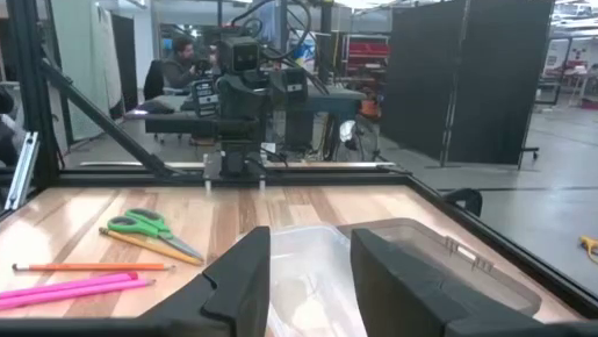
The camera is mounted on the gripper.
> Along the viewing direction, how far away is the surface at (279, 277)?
about 0.441m
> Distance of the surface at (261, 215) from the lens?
about 0.623m
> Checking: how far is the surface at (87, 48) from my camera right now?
about 4.244m
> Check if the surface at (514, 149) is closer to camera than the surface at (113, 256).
no
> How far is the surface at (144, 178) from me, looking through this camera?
about 0.736m
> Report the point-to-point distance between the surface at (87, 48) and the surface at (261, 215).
about 4.581m
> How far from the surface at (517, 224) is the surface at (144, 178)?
about 3.008m
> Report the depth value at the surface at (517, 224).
about 2.964m
